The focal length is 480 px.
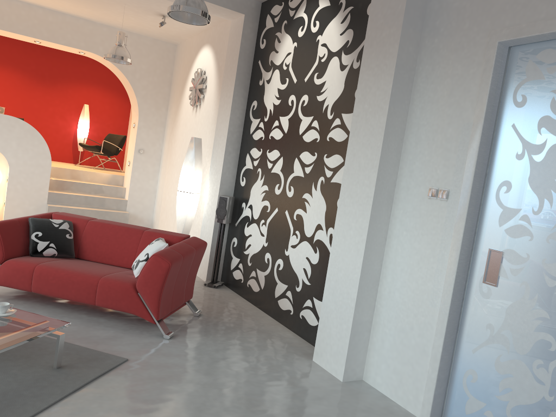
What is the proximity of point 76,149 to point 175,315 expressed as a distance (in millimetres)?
7641

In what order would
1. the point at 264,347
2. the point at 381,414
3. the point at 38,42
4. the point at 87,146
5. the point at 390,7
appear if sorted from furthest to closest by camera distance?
1. the point at 87,146
2. the point at 38,42
3. the point at 264,347
4. the point at 390,7
5. the point at 381,414

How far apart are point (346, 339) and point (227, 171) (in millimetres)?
2977

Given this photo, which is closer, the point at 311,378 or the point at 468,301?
the point at 468,301

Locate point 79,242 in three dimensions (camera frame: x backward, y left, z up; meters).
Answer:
(-4.69, 1.93, -0.34)

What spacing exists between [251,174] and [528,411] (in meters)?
3.76

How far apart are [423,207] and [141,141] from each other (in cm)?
642

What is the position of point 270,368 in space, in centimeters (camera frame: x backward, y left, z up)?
(-366, 6, -122)

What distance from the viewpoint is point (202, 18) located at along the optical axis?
4375 millimetres

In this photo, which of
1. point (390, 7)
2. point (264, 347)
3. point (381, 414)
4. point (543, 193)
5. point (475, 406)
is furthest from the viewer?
point (264, 347)

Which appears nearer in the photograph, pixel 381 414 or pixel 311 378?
pixel 381 414

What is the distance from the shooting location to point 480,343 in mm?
2978

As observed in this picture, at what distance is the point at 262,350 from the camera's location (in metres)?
4.01

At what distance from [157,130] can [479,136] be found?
6773 mm

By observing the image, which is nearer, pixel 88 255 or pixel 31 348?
pixel 31 348

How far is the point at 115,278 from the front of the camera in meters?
4.04

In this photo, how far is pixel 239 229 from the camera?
5.80 m

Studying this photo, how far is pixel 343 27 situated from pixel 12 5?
18.9 feet

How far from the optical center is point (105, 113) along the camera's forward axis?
36.4 ft

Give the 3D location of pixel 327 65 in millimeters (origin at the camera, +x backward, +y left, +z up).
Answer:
(-4536, -468, 1343)

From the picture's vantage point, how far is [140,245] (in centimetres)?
461

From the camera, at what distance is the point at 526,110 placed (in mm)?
2866

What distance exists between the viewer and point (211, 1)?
5.57 meters
